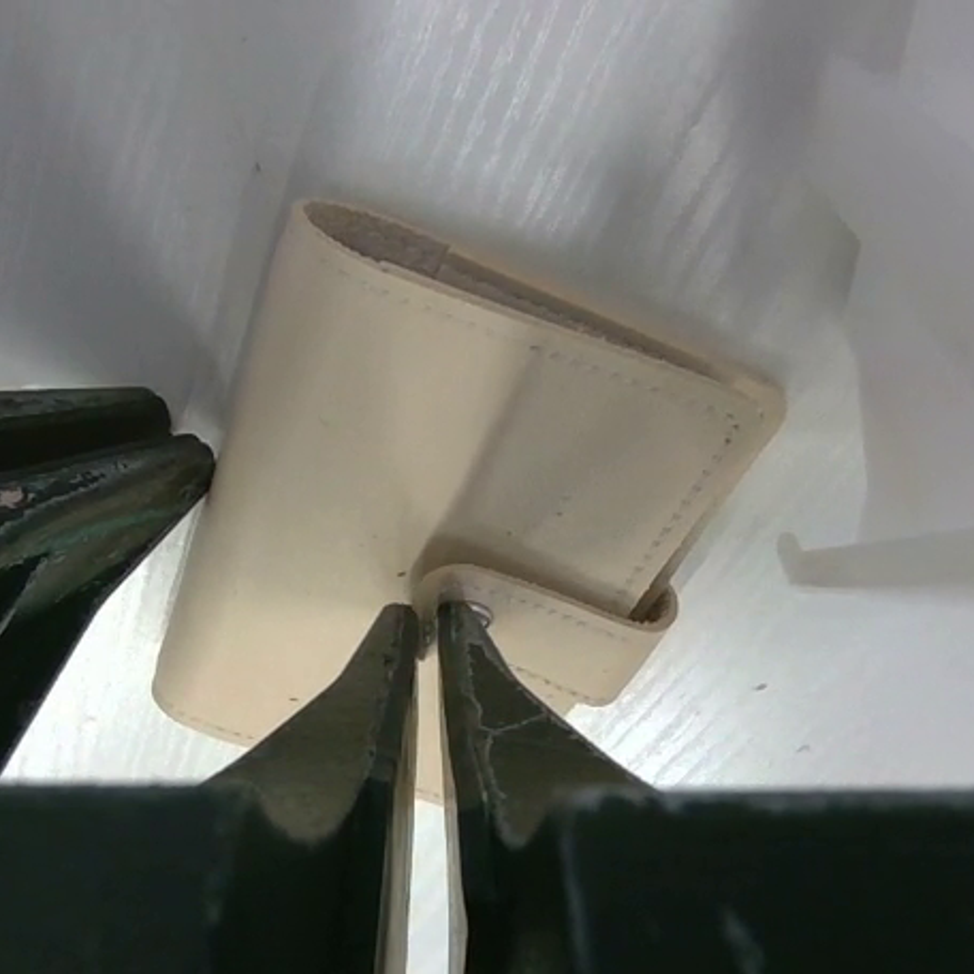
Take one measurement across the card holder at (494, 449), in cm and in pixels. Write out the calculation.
Physical span ≈ 7.7 cm
Opposite edges: (225, 445), (664, 628)
Span in pixels = √((664 − 225)² + (628 − 445)²) = 476 px
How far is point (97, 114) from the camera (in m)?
0.128
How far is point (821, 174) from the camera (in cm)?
12.3
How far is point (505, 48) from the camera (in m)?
0.118
